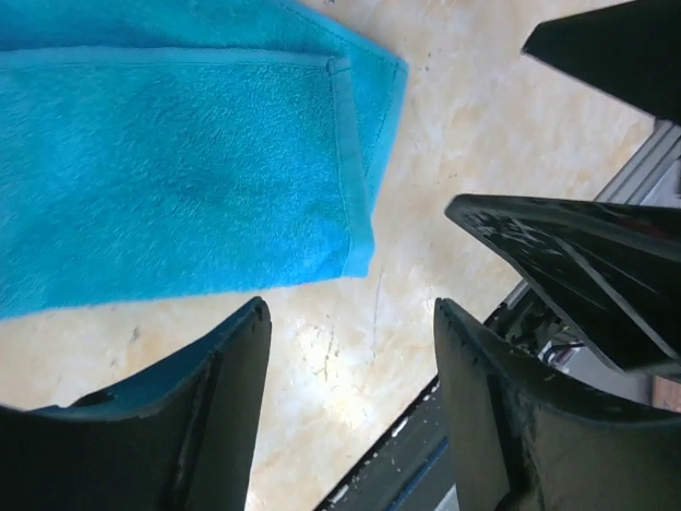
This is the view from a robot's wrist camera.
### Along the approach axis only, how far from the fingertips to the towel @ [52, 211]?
Approx. 35 millimeters.

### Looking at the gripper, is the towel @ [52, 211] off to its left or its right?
Left.

